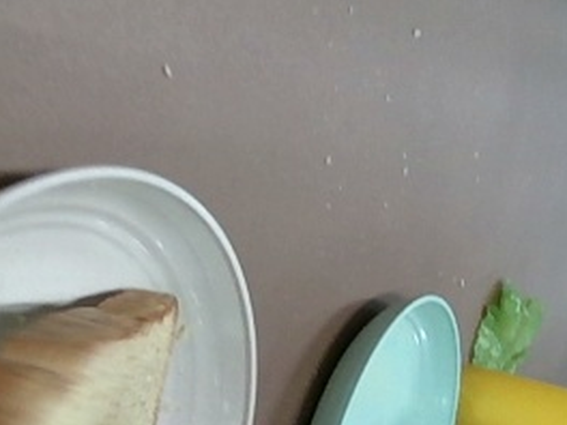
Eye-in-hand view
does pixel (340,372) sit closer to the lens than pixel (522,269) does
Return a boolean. True
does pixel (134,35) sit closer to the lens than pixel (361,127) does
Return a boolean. True
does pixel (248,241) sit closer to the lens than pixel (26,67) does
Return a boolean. False
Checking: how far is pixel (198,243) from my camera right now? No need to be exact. About 29 cm.
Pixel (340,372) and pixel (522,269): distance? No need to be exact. About 40 cm.
